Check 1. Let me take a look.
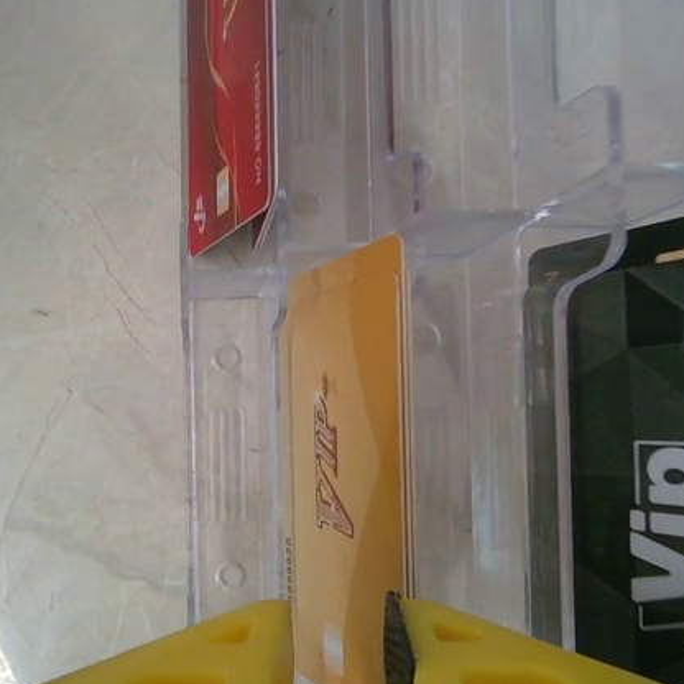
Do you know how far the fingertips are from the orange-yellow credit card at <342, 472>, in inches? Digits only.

1.5

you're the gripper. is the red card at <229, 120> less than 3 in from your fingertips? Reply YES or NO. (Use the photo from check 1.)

NO

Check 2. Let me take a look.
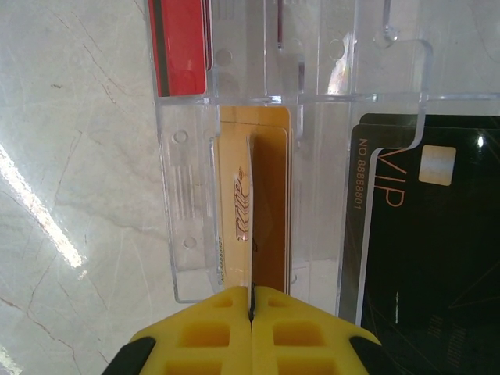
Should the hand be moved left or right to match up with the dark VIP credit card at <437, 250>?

right

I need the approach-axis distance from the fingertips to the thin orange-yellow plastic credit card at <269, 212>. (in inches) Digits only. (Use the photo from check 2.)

0.9

